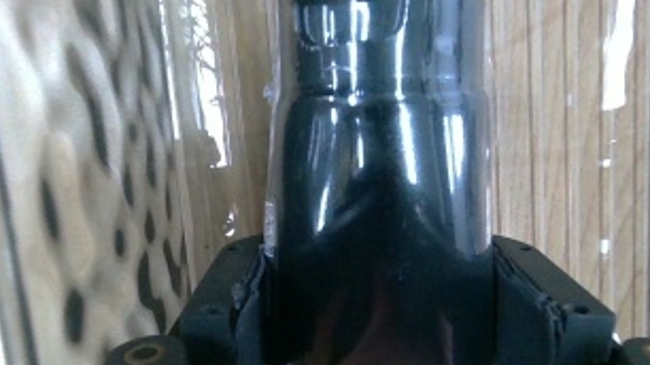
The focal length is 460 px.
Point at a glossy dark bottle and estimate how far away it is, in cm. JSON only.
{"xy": [377, 236], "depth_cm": 8.1}
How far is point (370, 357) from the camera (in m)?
0.083
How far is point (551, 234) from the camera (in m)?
0.132
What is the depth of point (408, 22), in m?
0.077
